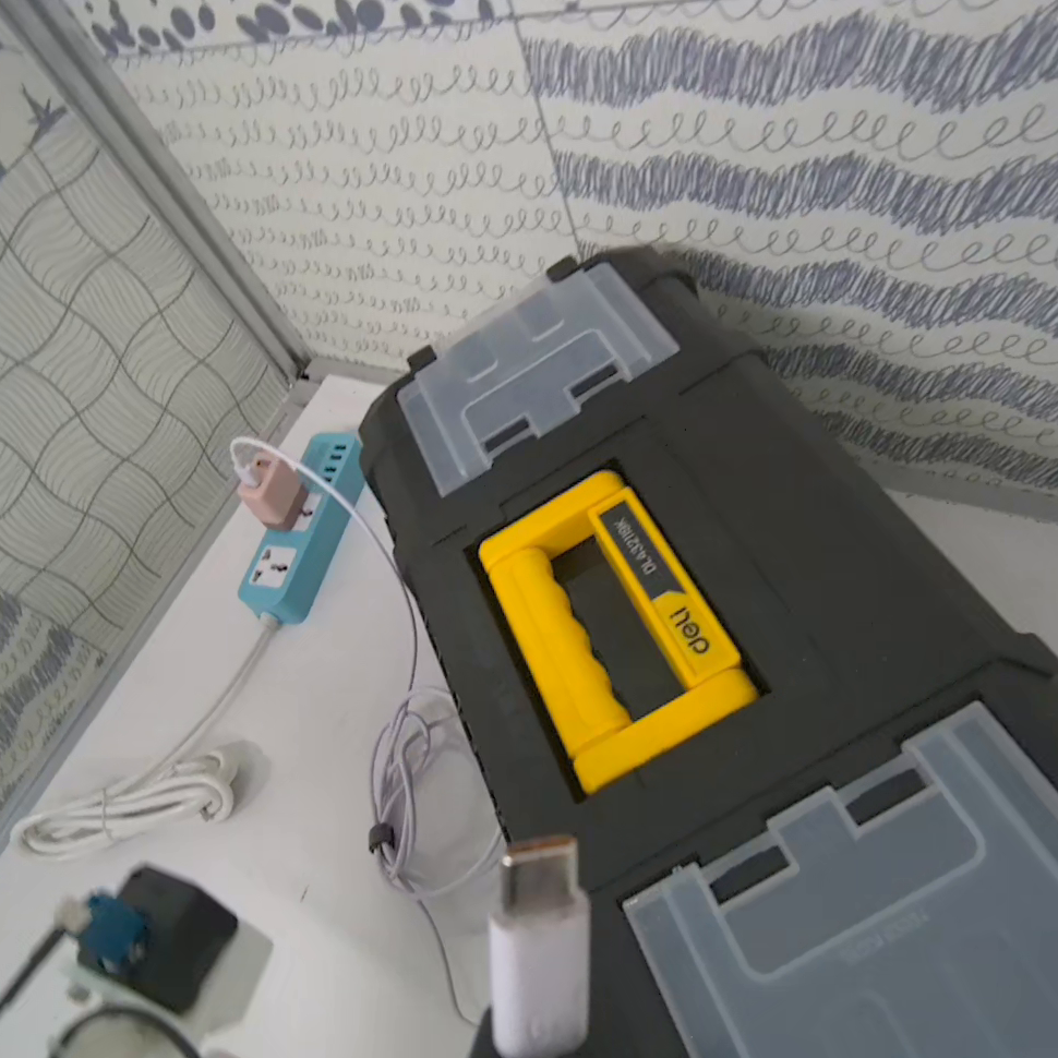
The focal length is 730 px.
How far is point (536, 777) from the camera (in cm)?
27.3
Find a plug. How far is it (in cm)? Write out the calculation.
Location: (545, 911)
Edges: (489, 952), (589, 952)
Apparent size = 589 - 489 = 100 px
Actual size ≈ 1.1 cm
Distance = focal length * actual size / apparent size = 730 * 1.1 / 100 = 8.0 cm
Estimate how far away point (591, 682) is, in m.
0.282
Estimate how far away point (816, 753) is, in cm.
24.1
